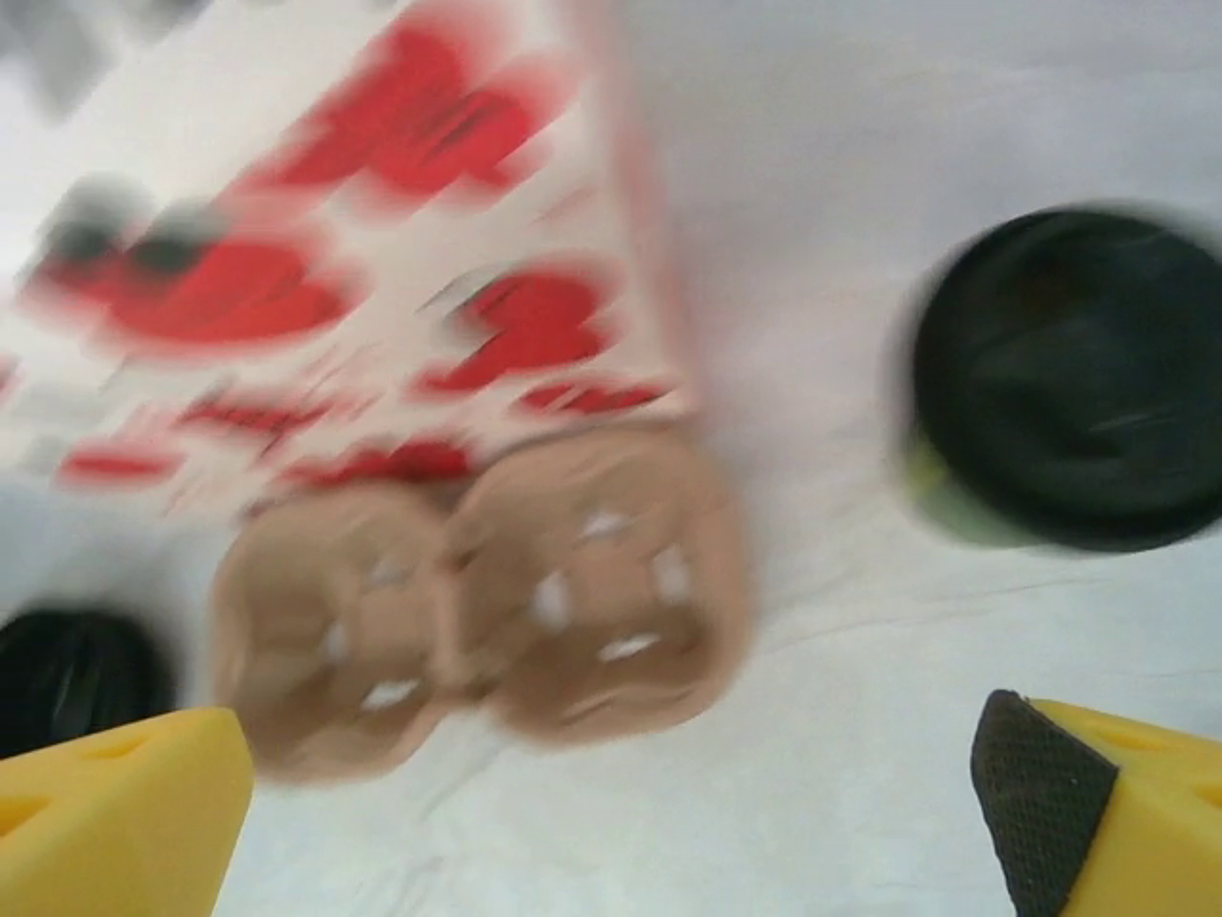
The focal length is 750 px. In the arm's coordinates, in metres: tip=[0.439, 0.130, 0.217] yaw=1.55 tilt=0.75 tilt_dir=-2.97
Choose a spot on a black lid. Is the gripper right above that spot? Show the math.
Black lid: pixel (1066, 354)
Spot straight below the gripper: (701, 696)
Gap right in the picture ≈ 0.093 m
Gap up in the picture ≈ 0.078 m
Picture right, in the arm's axes = (cos(yaw), sin(yaw)) = (cos(1.55), sin(1.55)) = (0.021, 1.000)
Picture up, in the arm's axes = (-sin(yaw), cos(yaw)) = (-1.000, 0.021)
Move = gap right × picture right + gap up × picture up = 0.093 × (0.021, 1.000) + 0.078 × (-1.000, 0.021) = (-0.076, 0.095) m
New position = tip + move = (0.439, 0.130) + (-0.076, 0.095) = (0.363, 0.225) m
Distance to move = √((-0.076)² + 0.095²) = 0.122 m
Lined up (within 0.02 m)? 0.122 ≥ 0.02, so no
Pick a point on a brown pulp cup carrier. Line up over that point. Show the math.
Brown pulp cup carrier: pixel (575, 602)
Spot straight below the gripper: (701, 696)
Gap right in the picture ≈ -0.052 m
Gap up in the picture ≈ 0.036 m
Picture right, in the arm's axes = (cos(yaw), sin(yaw)) = (cos(1.55), sin(1.55)) = (0.021, 1.000)
Picture up, in the arm's axes = (-sin(yaw), cos(yaw)) = (-1.000, 0.021)
Move = gap right × picture right + gap up × picture up = -0.052 × (0.021, 1.000) + 0.036 × (-1.000, 0.021) = (-0.037, -0.051) m
New position = tip + move = (0.439, 0.130) + (-0.037, -0.051) = (0.402, 0.079) m
Distance to move = √((-0.037)² + (-0.051)²) = 0.063 m
Already lined up (within 0.02 m)? 0.063 ≥ 0.02, so no
